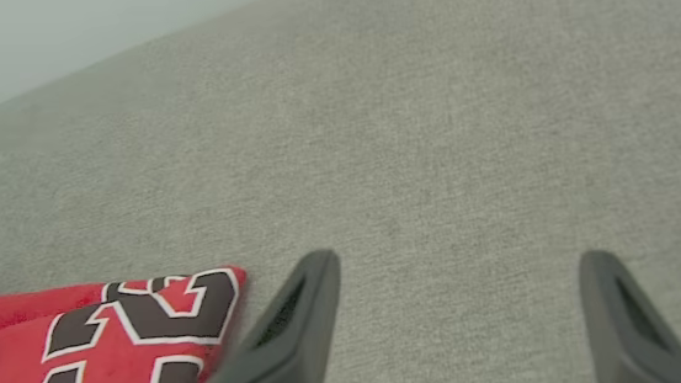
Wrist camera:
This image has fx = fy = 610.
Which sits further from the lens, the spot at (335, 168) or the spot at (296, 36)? The spot at (296, 36)
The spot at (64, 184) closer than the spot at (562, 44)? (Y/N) N
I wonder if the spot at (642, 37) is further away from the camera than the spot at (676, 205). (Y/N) Y
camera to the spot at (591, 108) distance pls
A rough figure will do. 0.25 m
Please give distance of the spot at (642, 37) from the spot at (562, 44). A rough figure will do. 0.04 m
